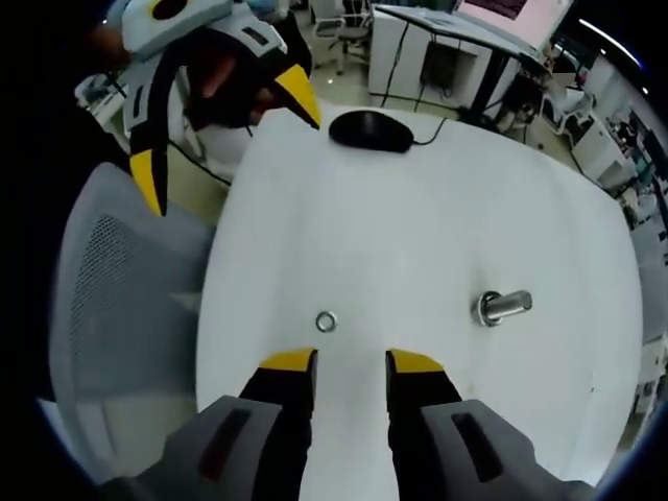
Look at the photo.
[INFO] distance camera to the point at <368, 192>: 0.233 m
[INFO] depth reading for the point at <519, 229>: 0.219 m
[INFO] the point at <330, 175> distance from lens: 0.242 m
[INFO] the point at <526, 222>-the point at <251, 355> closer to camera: The point at <251, 355>
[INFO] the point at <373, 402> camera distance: 0.160 m
